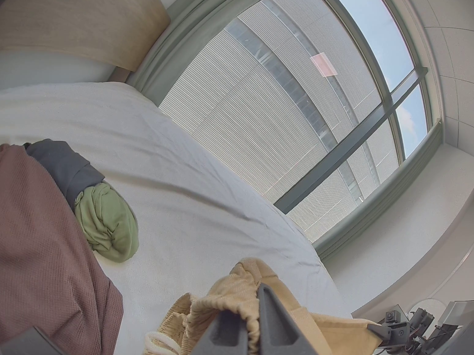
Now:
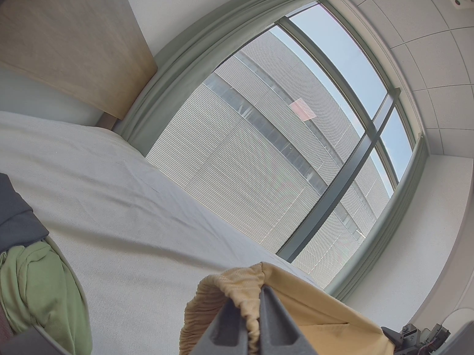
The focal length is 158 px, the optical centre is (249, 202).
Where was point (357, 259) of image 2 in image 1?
[351, 221]
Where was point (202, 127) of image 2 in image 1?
[215, 76]
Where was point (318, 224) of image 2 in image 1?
[319, 180]
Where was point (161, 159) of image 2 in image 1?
[174, 106]
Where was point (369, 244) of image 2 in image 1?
[365, 209]
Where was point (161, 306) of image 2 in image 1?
[179, 225]
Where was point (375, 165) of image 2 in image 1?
[389, 135]
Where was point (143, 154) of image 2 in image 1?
[156, 104]
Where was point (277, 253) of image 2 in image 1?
[275, 204]
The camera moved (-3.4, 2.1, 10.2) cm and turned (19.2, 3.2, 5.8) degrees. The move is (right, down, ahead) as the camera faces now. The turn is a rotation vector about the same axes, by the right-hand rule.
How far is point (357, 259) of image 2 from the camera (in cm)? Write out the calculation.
Match in image 1: (351, 221)
Lens distortion: too large to triangulate
Depth by eye ≈ 144.9 cm
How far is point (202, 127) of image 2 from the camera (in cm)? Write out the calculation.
Match in image 1: (215, 76)
Lens distortion: too large to triangulate
Depth by eye ≈ 100.0 cm
